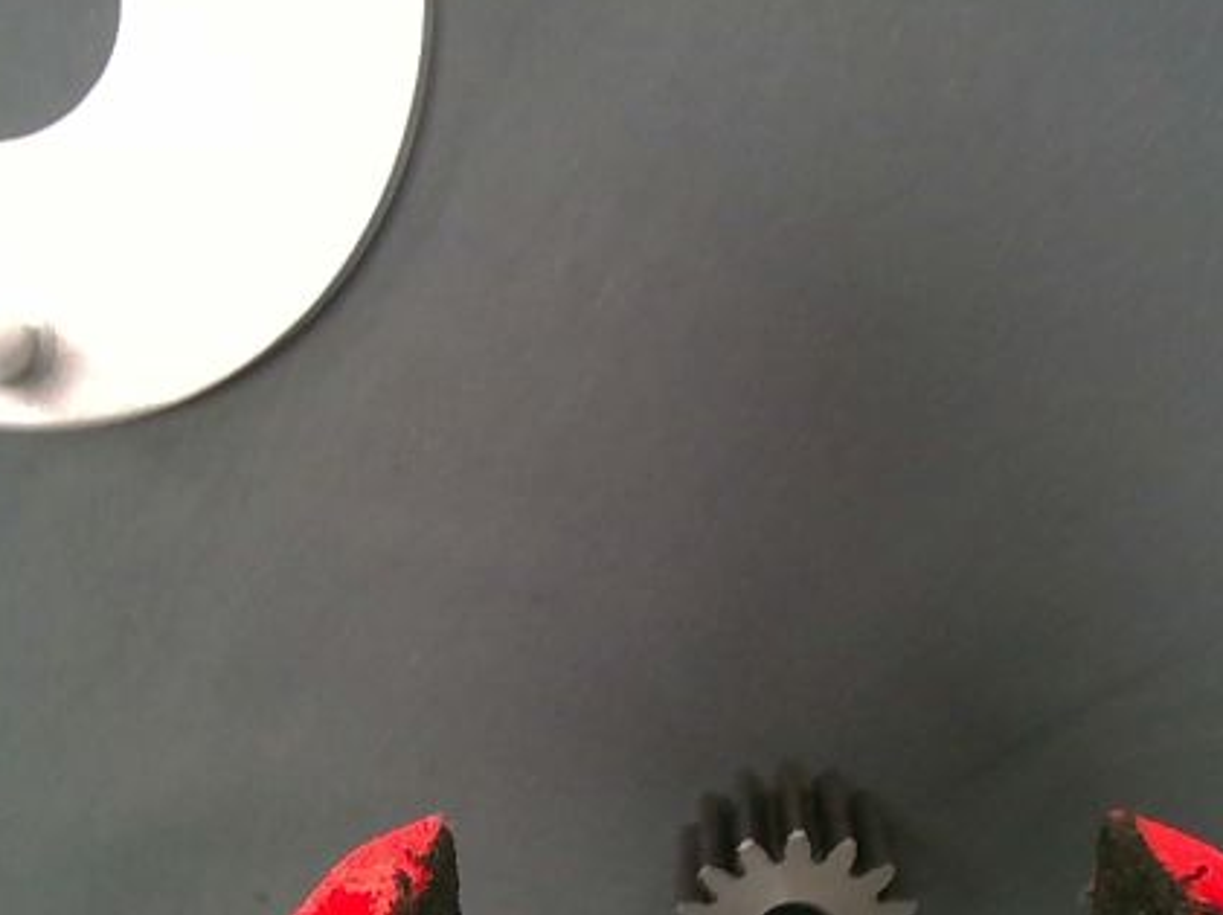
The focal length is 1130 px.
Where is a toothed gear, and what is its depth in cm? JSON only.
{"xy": [791, 872], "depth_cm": 18.8}
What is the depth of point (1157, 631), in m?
0.199
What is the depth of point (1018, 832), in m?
0.212
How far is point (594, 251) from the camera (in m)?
0.180
